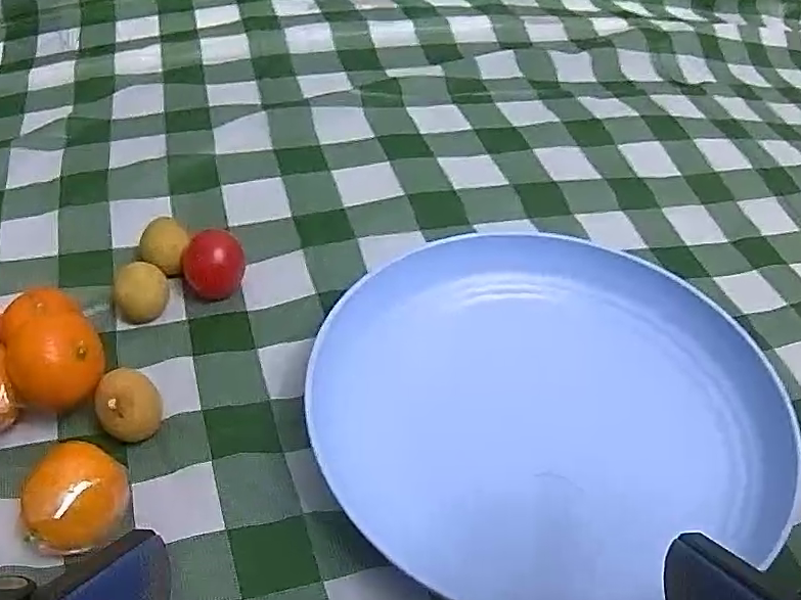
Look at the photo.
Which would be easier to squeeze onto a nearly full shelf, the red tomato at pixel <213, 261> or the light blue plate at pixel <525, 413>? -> The red tomato
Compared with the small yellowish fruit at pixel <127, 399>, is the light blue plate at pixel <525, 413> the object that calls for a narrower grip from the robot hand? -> No
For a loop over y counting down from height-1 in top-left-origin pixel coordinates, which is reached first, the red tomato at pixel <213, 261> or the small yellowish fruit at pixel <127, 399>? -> The small yellowish fruit
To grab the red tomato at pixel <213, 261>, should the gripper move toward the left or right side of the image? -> Left
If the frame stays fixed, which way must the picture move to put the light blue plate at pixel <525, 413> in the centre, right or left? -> Left
